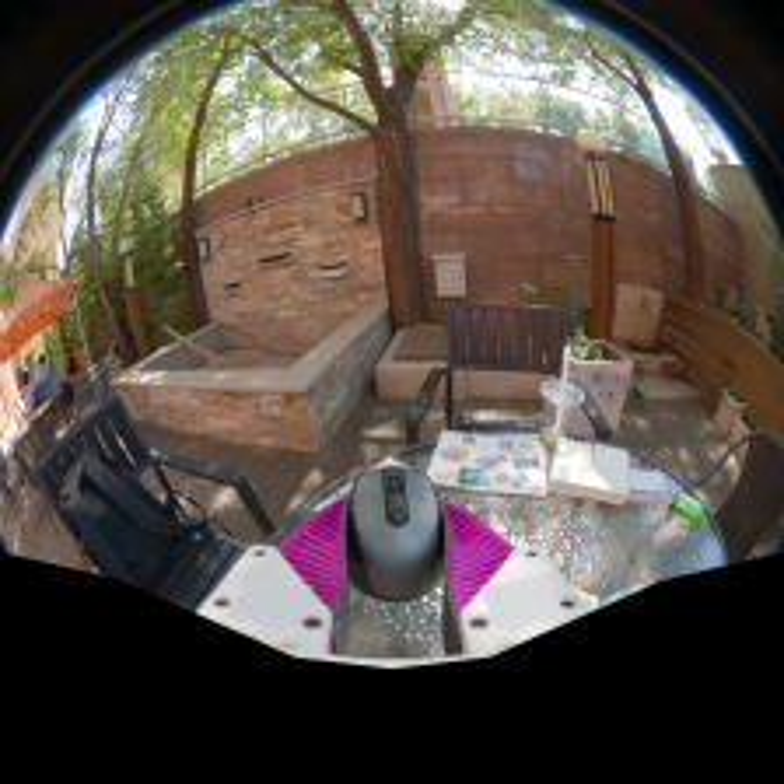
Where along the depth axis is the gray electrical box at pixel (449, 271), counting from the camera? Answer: The estimated depth of the gray electrical box at pixel (449, 271) from the camera is 292.5 cm.
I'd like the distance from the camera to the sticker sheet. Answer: The sticker sheet lies at roughly 51.0 cm from the camera.
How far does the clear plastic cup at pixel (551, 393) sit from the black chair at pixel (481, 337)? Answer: From the black chair at pixel (481, 337) to the clear plastic cup at pixel (551, 393) it is 65.7 cm.
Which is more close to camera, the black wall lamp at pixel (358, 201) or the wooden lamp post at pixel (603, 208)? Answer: Of the wooden lamp post at pixel (603, 208) and the black wall lamp at pixel (358, 201), the one nearer the lens is the wooden lamp post.
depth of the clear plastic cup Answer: Relative to the camera, the clear plastic cup sits at a depth of 50.3 cm.
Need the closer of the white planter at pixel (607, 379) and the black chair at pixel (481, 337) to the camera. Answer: Depth-wise, of the white planter at pixel (607, 379) and the black chair at pixel (481, 337), the nearer is the black chair.
